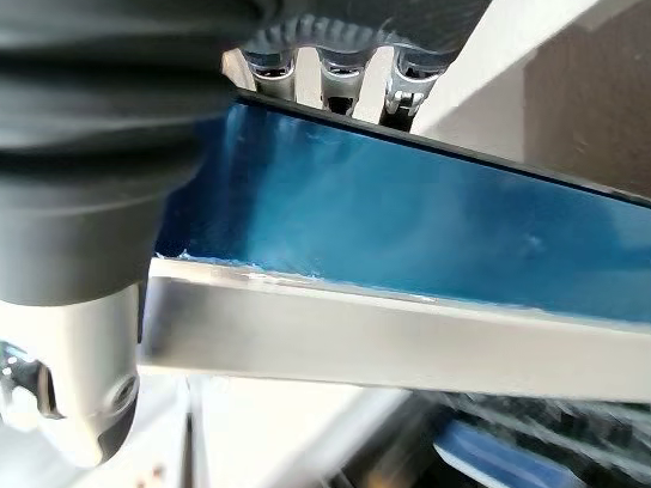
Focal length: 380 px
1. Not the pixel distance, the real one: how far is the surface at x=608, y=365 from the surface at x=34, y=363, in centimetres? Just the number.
25.3
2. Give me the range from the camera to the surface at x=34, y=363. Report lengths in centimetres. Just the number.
7.9
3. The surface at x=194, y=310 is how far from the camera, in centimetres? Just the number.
12.3
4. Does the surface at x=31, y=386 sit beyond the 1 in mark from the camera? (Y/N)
Y
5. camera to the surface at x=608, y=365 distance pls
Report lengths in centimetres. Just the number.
21.0
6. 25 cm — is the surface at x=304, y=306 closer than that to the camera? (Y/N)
Y
